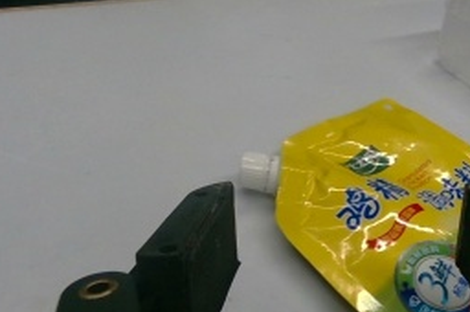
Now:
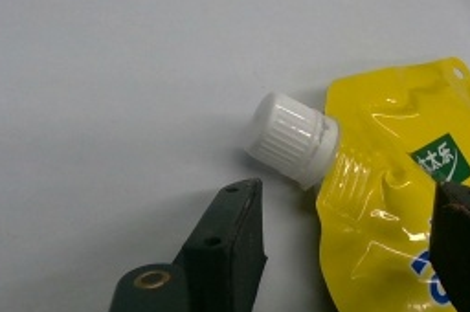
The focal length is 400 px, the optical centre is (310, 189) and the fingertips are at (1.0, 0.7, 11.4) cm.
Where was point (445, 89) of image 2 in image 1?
[373, 119]
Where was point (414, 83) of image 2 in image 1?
[348, 123]
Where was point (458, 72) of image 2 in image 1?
[387, 106]
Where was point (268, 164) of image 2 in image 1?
[247, 189]
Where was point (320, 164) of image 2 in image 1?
[271, 180]
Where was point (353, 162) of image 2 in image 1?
[292, 176]
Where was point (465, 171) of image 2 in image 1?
[385, 163]
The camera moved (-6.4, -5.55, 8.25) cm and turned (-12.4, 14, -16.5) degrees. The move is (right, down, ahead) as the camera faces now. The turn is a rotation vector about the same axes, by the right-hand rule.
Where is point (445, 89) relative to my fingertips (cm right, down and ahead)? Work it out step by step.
Match in image 1: (373, 119)
Lens distortion: small
Without the rotation = (373, 119) rotated by (12.4, -14, 16.5) degrees = (307, 35)
Parallax in x = 307 - 445 = -138 px
Pixels from centre = 307 - 310 = -3 px
Depth = (focal length × move right - pixels from centre × move ahead) / parallax = (400 × (-6.4) - (-3) × 8.25) / (-138) = (-2560 - (-24.75)) / (-138) = -2535.25 / (-138) = 18.4 cm
Right of the camera = (x - centre x) × depth / focal length = (445 - 310) × 18.4 / 400 = 6.2 cm
Down from the camera = (y - centre y) × depth / focal length = (89 - 189) × 18.4 / 400 = -4.6 cm
Offset = (right, down, depth) - fingertips = (6.2, -4.6, 18.4) - (1.0, 0.7, 11.4) = (5.2, -5.3, 7.0) cm
Is that point where the fingertips would close? no
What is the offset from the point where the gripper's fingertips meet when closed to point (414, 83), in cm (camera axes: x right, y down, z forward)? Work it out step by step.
Match in image 1: (348, 123)
Lens distortion: small
Without the rotation = (348, 123) rotated by (12.4, -14, 16.5) degrees = (281, 30)
Parallax in x = 281 - 414 = -133 px
Pixels from centre = 281 - 310 = -29 px
Depth = (focal length × move right - pixels from centre × move ahead) / parallax = (400 × (-6.4) - (-29) × 8.25) / (-133) = (-2560 - (-239.25)) / (-133) = -2320.75 / (-133) = 17.4 cm
Right of the camera = (x - centre x) × depth / focal length = (414 - 310) × 17.4 / 400 = 4.5 cm
Down from the camera = (y - centre y) × depth / focal length = (83 - 189) × 17.4 / 400 = -4.6 cm
Offset = (right, down, depth) - fingertips = (4.5, -4.6, 17.4) - (1.0, 0.7, 11.4) = (3.5, -5.3, 6.0) cm
Is that point where the fingertips would close? no
